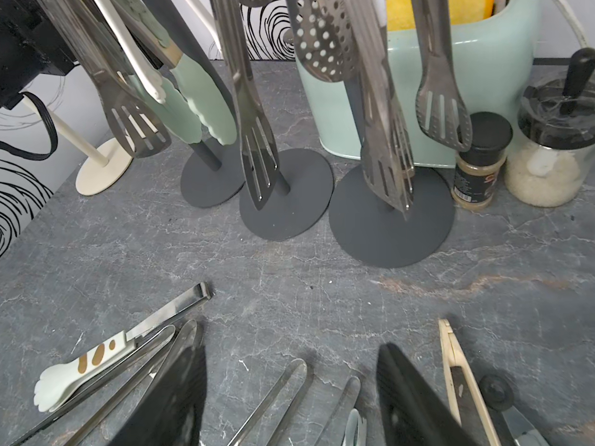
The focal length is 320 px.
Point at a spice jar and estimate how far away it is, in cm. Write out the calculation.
Position in the image: (479, 163)
Opposite edges: (458, 153), (500, 167)
Size in pixels = √((500 - 458)² + (167 - 153)²) = 44 px
Real size ≈ 3.9 cm
Distance = focal length · real size / size in pixels = 320 · 3.9 / 44 = 28.4 cm
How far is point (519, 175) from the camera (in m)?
0.312
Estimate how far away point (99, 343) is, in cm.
42.4
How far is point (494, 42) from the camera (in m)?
0.253
